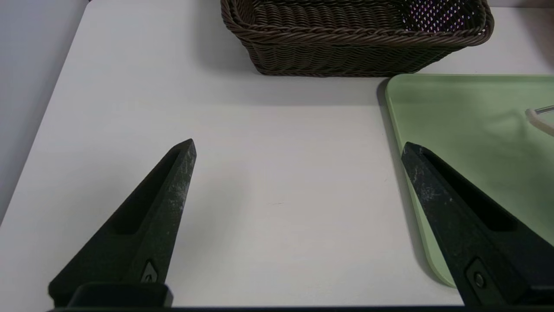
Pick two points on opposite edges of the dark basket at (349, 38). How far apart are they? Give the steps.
Physical size ≈ 26.3 cm
Opposite edges: (239, 38), (488, 38)
Size in pixels = 488 - 239 = 249 px
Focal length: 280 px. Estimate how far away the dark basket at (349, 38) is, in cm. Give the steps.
Depth = focal length · physical size / size in pixels = 280 · 26.3 / 249 = 29.6 cm
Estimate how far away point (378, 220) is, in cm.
29.8
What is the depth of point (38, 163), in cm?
30.6
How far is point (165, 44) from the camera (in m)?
0.394
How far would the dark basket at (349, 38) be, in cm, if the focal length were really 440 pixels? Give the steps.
Depth = focal length · physical size / size in pixels = 440 · 26.3 / 249 = 46.5 cm
